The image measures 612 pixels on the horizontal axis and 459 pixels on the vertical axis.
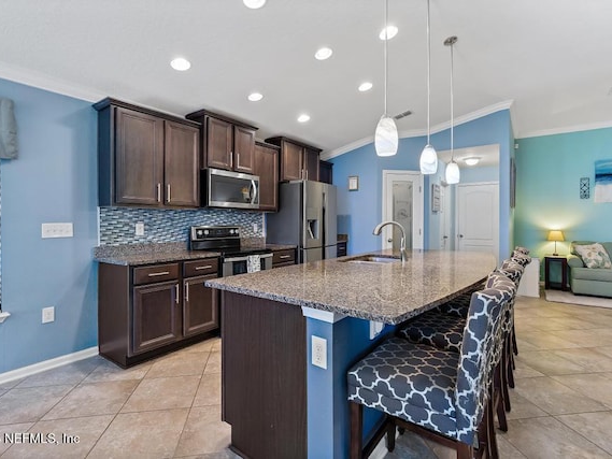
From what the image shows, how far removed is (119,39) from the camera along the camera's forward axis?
2.22 m

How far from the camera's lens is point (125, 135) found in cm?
269

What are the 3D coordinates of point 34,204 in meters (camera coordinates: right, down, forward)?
(-2.08, -0.19, 2.43)

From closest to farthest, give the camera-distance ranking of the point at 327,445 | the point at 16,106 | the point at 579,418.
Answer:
the point at 327,445 → the point at 579,418 → the point at 16,106

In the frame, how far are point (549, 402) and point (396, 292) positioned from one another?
1693 millimetres

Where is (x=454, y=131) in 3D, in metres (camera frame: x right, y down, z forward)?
(2.25, -1.48, 4.84)

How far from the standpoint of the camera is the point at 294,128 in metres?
4.21

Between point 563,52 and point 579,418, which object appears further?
point 563,52

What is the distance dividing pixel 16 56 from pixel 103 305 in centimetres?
196

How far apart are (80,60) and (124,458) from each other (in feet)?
8.57

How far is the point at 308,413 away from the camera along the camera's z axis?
129cm

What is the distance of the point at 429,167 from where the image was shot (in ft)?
8.80

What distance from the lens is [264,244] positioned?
4.37m

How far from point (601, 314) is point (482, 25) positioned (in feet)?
12.6

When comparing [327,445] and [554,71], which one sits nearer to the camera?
[327,445]

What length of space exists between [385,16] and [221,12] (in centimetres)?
121

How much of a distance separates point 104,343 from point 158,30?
8.26ft

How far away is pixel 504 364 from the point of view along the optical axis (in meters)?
1.93

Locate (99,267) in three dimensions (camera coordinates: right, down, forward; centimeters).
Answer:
(-181, 33, 277)

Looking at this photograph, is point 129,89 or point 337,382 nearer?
point 337,382

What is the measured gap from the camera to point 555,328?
3.55 m

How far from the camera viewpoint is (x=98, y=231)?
9.15 ft

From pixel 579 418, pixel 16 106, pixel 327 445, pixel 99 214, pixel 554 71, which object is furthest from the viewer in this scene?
pixel 554 71
